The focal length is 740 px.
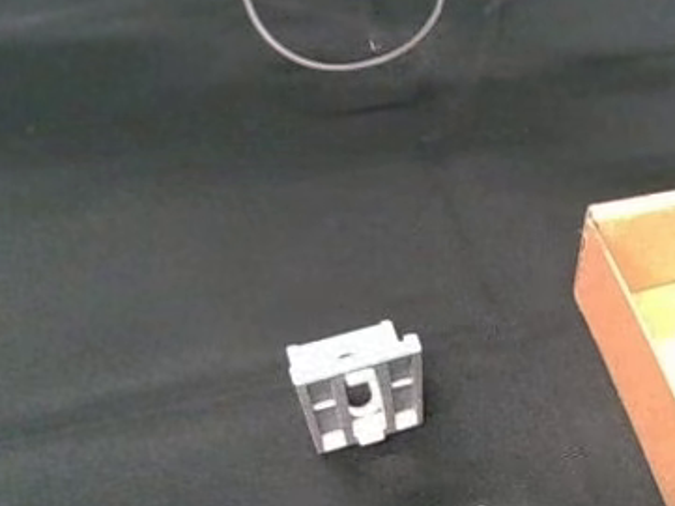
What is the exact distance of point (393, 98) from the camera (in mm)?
339

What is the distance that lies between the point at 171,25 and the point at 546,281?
24.9 cm

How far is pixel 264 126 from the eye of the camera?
0.334 m

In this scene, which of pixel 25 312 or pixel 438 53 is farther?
pixel 438 53

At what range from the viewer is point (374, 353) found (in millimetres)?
193

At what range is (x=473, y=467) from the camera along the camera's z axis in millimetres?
211

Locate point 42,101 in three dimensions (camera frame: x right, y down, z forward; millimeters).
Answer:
(-137, -70, 364)

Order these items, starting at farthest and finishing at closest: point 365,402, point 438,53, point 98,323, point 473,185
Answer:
point 438,53 > point 473,185 > point 98,323 > point 365,402

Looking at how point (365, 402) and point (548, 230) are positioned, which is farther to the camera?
point (548, 230)

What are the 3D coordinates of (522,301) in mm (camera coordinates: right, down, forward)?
(65, 17, 252)

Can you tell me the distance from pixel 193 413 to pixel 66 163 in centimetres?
14.7

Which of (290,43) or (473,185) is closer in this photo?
(473,185)

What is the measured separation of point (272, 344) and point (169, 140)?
125 mm

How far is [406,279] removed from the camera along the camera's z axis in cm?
26.5

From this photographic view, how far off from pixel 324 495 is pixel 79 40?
0.289 metres

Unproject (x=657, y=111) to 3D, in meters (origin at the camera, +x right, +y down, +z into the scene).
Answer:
(0.140, -0.063, 0.316)

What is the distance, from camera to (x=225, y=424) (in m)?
0.232

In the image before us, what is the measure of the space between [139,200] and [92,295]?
50mm

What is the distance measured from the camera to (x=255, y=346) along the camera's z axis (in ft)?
0.825

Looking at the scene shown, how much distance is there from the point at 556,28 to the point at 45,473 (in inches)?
11.80

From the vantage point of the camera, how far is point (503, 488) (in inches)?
8.10

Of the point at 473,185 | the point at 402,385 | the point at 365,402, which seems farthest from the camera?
the point at 473,185

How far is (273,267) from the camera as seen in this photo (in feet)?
0.903
